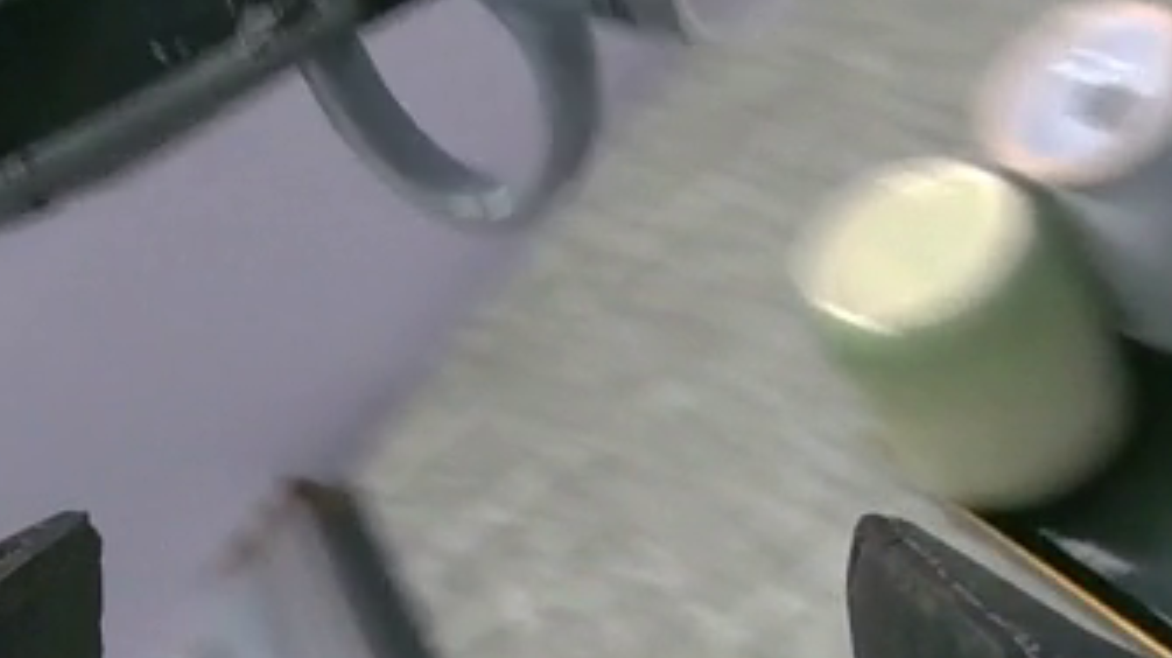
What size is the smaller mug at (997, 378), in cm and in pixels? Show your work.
True size ≈ 12.8 cm
Opposite edges: (875, 171), (1064, 490)
Size in the image = √((1064 - 875)² + (490 - 171)²) = 371 px
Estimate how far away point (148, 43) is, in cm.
18.1
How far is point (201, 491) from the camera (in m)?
0.85
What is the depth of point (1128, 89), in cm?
42.3
